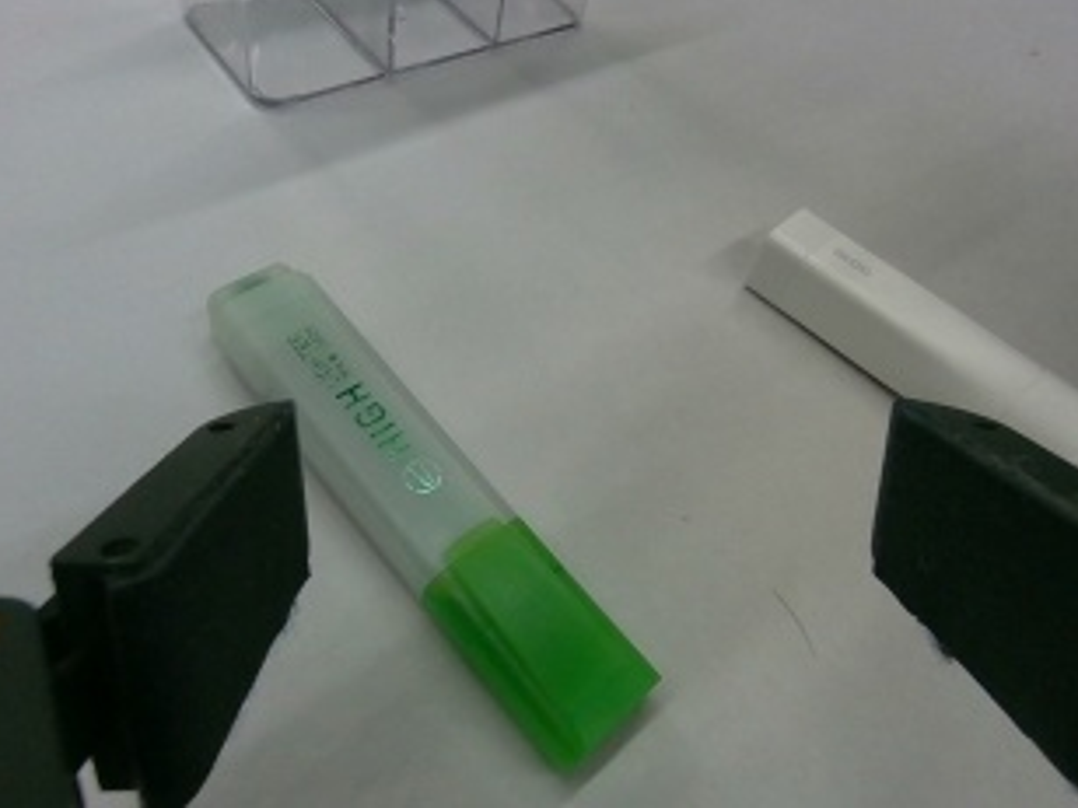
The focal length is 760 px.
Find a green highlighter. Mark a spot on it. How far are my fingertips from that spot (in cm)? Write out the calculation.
Where the fingertips would meet: pixel (596, 439), depth ≈ 11.4 cm
Green highlighter: pixel (561, 666), depth ≈ 13.0 cm
Forward = object depth − fingertip depth = 13.0 − 11.4 = 1.6 cm
Right of the fingertips ≈ -0.5 cm
Down from the fingertips ≈ 4.0 cm
Straight-line distance = √(forward² + right² + down²) = √(1.6² + (-0.5)² + 4.0²) = 4.3 cm
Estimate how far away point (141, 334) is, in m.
0.169
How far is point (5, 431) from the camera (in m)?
0.150
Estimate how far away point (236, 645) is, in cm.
7.9
